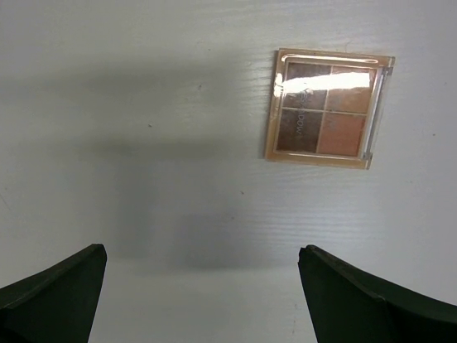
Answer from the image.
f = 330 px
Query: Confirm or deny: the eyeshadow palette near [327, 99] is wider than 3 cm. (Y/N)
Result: Y.
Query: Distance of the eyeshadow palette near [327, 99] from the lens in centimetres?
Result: Approx. 19.9 cm.
